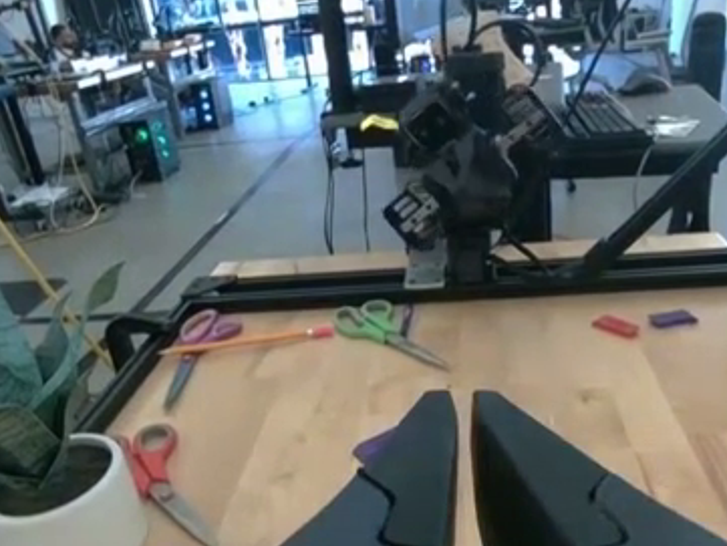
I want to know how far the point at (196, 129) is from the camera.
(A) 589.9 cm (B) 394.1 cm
(A) 589.9 cm
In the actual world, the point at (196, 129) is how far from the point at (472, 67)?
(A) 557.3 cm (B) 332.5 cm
(A) 557.3 cm
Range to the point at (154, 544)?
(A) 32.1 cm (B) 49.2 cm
(B) 49.2 cm
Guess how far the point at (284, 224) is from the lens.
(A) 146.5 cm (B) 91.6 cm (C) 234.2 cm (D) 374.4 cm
(D) 374.4 cm
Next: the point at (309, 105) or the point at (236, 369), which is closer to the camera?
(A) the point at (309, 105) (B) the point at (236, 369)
(B) the point at (236, 369)
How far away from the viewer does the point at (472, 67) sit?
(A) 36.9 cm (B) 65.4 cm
(B) 65.4 cm
